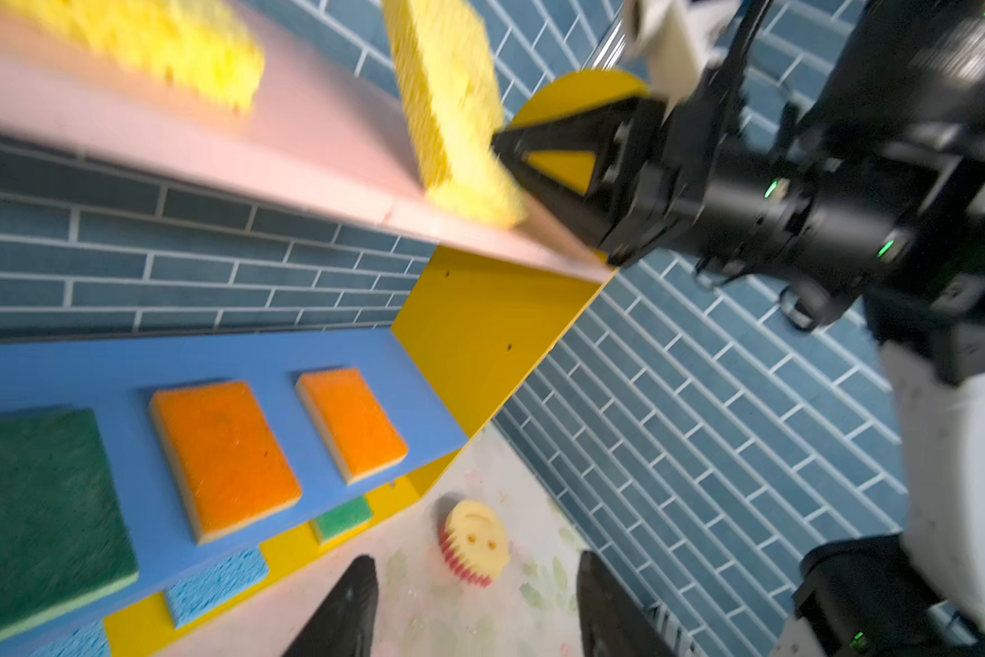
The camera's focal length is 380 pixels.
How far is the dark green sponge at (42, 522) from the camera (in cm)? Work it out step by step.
Real size ≈ 12.3 cm
Edge pixels: (42, 409), (42, 623)
Apparent size = 623 − 409 = 214 px
Distance = focal length × real size / apparent size = 380 × 12.3 / 214 = 21.8 cm
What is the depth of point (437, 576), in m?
0.511
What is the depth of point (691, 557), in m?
0.699
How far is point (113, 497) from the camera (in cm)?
23.6
